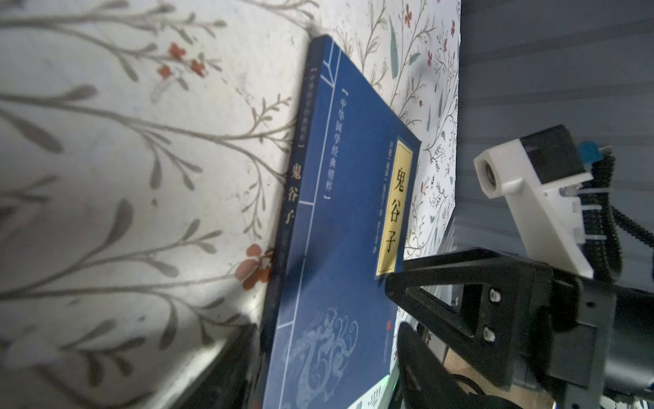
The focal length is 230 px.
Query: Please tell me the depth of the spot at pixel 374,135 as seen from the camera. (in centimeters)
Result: 13.0 centimeters.
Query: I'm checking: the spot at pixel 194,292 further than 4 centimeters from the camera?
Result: Yes
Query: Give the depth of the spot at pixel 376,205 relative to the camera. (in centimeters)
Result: I'd estimate 14.1 centimeters.
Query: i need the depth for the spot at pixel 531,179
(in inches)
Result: Around 5.6 inches.
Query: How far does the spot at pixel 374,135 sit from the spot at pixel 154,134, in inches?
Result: Around 4.0 inches.
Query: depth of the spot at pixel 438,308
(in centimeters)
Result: Its depth is about 15.3 centimeters.
